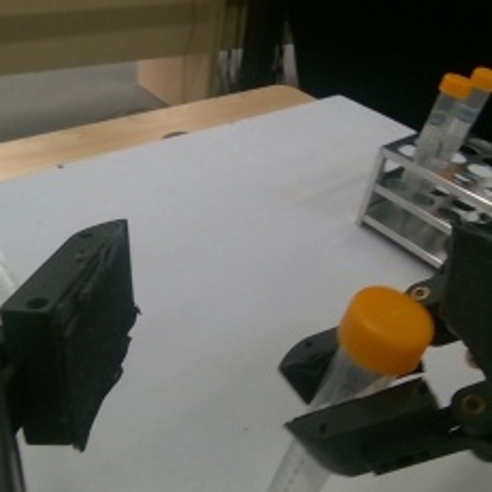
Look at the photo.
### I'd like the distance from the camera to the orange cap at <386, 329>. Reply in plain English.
The camera is separated from the orange cap at <386, 329> by 4.3 inches.

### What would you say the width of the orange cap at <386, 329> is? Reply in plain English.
The orange cap at <386, 329> measures 0.8 inches across.

